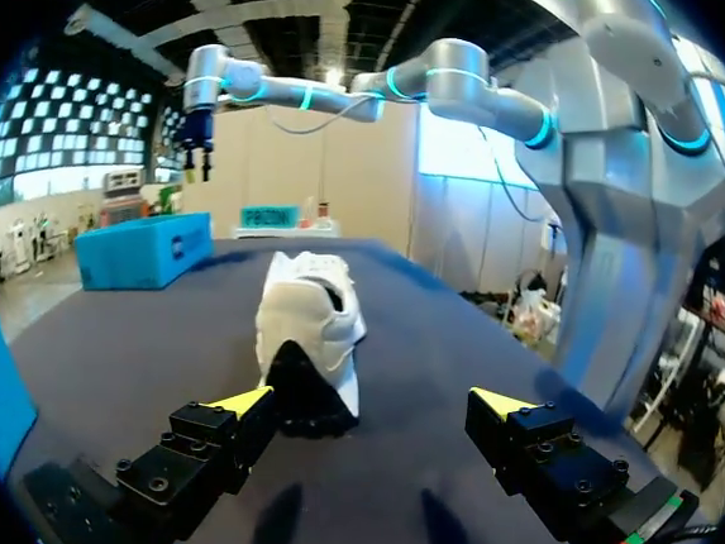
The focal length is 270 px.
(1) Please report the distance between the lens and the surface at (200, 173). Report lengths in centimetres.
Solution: 231.1 centimetres
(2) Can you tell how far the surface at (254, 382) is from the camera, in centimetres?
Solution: 24.2 centimetres
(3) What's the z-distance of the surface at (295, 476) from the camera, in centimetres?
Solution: 14.4 centimetres
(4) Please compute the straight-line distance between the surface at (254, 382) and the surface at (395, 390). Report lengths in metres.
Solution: 0.145 metres
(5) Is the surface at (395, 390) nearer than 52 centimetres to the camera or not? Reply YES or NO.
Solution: YES
